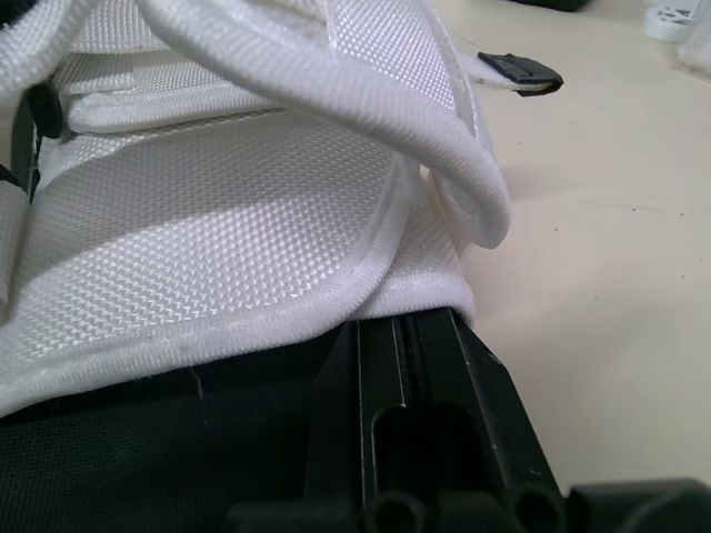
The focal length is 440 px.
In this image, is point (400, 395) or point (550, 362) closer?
point (400, 395)

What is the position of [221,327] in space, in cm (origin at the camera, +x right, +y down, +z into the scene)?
(-2.2, 0.9, 6.9)

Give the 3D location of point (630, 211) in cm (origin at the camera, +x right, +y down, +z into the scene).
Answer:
(9.6, -2.0, 15.2)

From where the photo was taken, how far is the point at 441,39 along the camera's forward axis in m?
0.08

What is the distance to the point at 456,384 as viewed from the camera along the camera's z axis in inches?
2.44

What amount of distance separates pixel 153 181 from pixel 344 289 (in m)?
0.05

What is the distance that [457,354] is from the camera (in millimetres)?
65

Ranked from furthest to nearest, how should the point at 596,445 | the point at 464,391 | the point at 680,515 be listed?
the point at 596,445 → the point at 464,391 → the point at 680,515

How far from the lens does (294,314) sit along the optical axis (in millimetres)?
69

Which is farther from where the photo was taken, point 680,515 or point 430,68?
point 430,68

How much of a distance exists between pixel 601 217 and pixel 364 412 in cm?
12.6

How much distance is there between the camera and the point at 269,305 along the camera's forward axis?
7.0 centimetres

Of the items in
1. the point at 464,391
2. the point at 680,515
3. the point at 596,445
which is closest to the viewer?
the point at 680,515

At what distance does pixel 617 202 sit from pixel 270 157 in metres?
0.13

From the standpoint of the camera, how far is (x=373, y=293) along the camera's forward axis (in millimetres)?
74

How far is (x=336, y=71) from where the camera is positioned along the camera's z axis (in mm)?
54

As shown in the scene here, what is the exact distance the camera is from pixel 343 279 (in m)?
0.07

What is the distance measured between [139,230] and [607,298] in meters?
0.12

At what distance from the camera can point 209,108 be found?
0.10 metres

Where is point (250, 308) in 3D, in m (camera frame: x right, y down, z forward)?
(-0.017, 0.006, 0.070)

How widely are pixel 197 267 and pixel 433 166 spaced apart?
0.04 meters

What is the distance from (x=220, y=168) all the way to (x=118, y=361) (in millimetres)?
43

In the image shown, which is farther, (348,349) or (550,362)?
(550,362)
